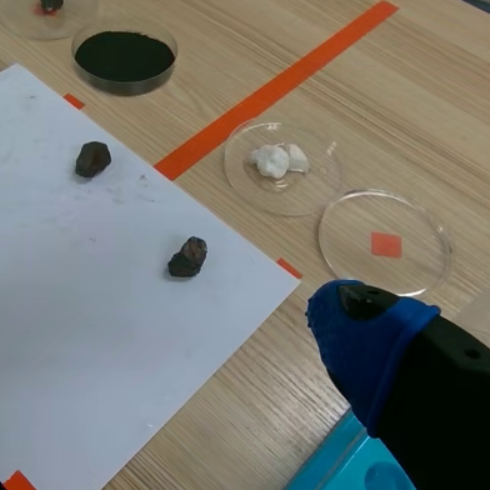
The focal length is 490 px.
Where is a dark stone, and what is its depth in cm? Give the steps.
Location: (186, 263)
Endpoints: (175, 276), (205, 243)
Span in the image = √((205 - 175)² + (276 - 243)²) = 45 px
Real span ≈ 2.9 cm
Depth = focal length × real span / span in the image = 490 × 2.9 / 45 = 31.6 cm
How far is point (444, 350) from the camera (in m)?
0.080
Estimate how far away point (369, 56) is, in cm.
44.5
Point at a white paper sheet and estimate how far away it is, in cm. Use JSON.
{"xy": [75, 346], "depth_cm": 29.7}
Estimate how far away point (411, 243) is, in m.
0.348
